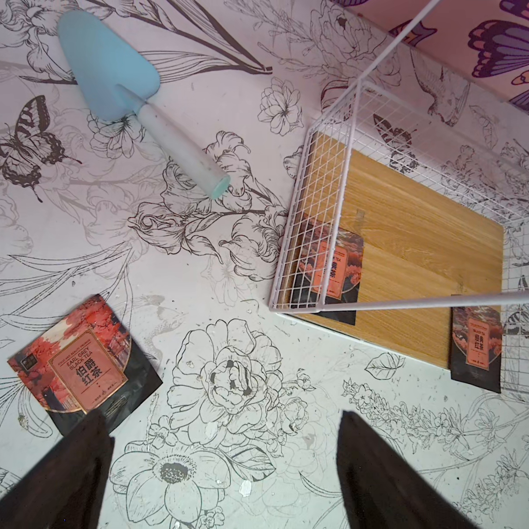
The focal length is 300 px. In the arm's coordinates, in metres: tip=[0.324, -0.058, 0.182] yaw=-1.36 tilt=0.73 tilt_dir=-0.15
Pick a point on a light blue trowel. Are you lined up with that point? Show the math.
Light blue trowel: pixel (117, 78)
Going straight down, the gripper lands at: (165, 362)
Error right in the image ≈ -0.054 m
Error up in the image ≈ 0.240 m
Image right, in the arm's axes = (cos(yaw), sin(yaw)) = (cos(-1.36), sin(-1.36)) = (0.209, -0.978)
Image up, in the arm's axes = (-sin(yaw), cos(yaw)) = (0.978, 0.209)
Move = error right × image right + error up × image up = -0.054 × (0.209, -0.978) + 0.240 × (0.978, 0.209) = (0.223, 0.103) m
New position = tip + move = (0.324, -0.058) + (0.223, 0.103) = (0.547, 0.045) m
Length of the move = √(0.223² + 0.103²) = 0.246 m
Lined up (within 0.02 m)? 0.246 ≥ 0.02, so no
